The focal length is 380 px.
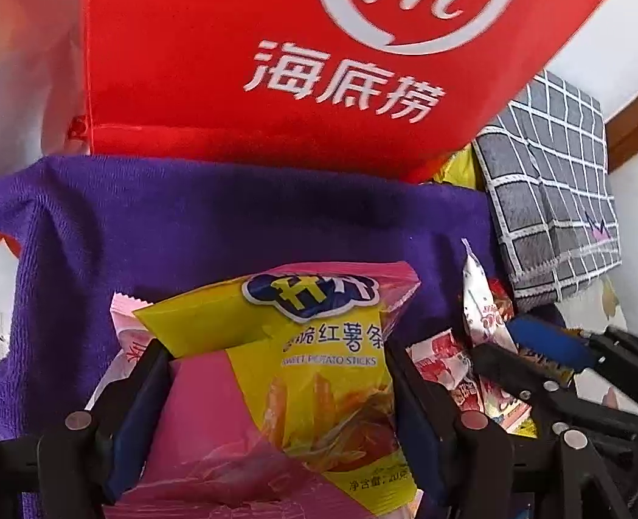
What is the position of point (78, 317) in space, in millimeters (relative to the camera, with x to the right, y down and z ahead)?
(-100, 25, 133)

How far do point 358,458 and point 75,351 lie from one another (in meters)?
0.12

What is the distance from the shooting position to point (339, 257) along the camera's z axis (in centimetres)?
21.3

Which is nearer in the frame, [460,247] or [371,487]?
[371,487]

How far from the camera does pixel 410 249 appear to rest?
240 millimetres

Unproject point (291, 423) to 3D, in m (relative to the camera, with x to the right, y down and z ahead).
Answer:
(-0.006, 0.040, 0.085)

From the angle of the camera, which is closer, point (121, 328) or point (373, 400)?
point (373, 400)

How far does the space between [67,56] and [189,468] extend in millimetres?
195

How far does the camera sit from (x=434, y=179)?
0.26 meters

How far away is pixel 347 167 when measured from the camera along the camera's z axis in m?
0.21

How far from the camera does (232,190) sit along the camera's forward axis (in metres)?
0.18

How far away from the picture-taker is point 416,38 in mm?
131

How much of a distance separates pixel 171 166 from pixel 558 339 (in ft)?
0.72

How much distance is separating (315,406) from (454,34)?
0.15m

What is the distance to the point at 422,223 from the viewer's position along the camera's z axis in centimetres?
24.2

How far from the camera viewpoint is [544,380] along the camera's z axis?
142mm

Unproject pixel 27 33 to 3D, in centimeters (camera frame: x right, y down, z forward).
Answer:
(-11.7, -9.4, 9.7)

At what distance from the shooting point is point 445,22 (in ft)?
0.41

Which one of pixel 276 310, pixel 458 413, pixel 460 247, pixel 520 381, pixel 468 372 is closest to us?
pixel 458 413

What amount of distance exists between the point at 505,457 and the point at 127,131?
6.95 inches

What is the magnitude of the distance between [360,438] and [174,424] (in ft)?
0.16

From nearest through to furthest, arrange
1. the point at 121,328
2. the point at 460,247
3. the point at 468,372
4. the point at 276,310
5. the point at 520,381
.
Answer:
the point at 276,310 → the point at 121,328 → the point at 520,381 → the point at 468,372 → the point at 460,247
